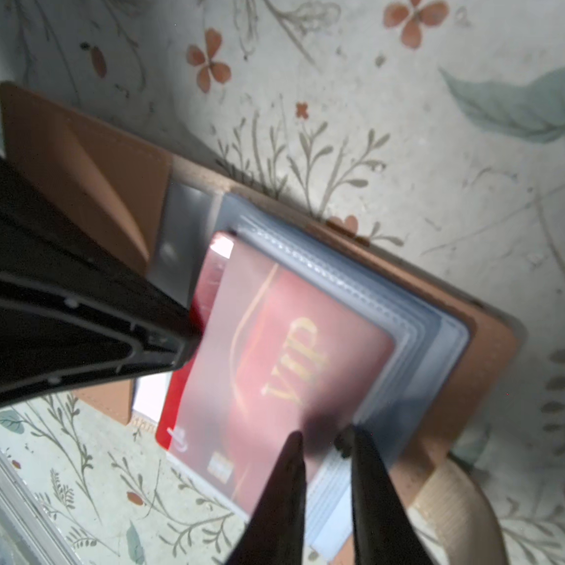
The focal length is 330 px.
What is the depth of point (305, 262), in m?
0.088
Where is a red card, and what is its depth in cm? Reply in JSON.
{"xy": [289, 362], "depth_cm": 9.4}
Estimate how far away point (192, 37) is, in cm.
9.0
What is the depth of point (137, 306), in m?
0.085
